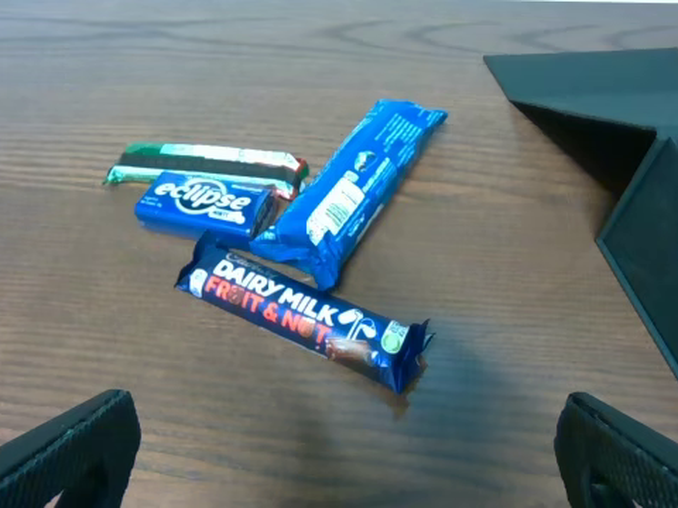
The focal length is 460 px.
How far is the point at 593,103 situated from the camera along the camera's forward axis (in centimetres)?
33.3

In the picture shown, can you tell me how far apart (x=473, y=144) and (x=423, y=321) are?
169 mm

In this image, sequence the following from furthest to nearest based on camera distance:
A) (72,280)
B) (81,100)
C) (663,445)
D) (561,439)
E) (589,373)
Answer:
1. (81,100)
2. (72,280)
3. (589,373)
4. (561,439)
5. (663,445)

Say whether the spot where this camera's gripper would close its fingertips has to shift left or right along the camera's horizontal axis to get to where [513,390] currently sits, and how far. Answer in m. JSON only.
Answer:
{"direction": "right", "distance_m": 0.087}

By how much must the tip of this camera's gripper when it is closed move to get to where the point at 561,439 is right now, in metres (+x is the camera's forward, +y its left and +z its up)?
(-0.001, -0.046, -0.005)

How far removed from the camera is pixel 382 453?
0.684 feet

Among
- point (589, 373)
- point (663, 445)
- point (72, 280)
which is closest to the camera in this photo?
point (663, 445)

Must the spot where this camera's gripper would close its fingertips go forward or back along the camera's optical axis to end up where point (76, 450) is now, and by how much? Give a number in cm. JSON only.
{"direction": "back", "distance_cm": 1.9}

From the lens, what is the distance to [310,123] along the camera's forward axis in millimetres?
374

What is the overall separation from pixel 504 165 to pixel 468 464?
219 mm

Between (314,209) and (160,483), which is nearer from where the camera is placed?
(160,483)

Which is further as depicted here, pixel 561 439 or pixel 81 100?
pixel 81 100

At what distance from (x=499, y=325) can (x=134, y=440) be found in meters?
0.202

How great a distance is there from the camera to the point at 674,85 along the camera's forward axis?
408 mm

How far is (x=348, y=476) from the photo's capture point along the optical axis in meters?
0.203

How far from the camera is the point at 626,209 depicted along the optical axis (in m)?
0.259

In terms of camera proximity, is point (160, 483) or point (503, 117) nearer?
point (160, 483)

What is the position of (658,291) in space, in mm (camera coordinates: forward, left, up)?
(236, -167, -20)

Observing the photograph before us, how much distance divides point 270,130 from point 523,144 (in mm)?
199

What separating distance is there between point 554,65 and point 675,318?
29.7 centimetres

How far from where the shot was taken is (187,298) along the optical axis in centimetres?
26.5

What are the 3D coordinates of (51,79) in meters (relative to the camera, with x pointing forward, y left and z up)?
(0.423, 0.266, 0.161)

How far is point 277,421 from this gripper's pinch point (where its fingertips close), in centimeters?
13.5

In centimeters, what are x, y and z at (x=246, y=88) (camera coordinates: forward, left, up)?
(41.0, 8.3, 14.8)

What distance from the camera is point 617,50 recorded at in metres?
0.453

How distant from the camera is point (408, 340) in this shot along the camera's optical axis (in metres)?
0.226

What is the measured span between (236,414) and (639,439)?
185 millimetres
